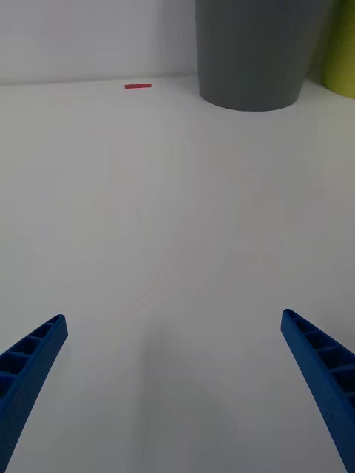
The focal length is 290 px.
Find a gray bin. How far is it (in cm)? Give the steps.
Pixel: (256, 52)
Opposite edges: (197, 55), (312, 55)
Apparent size = 312 - 197 = 115 px
Real size ≈ 15.5 cm
Depth = focal length × real size / apparent size = 290 × 15.5 / 115 = 39.1 cm
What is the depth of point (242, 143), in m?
0.348
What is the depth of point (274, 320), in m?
0.187
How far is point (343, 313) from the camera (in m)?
0.190
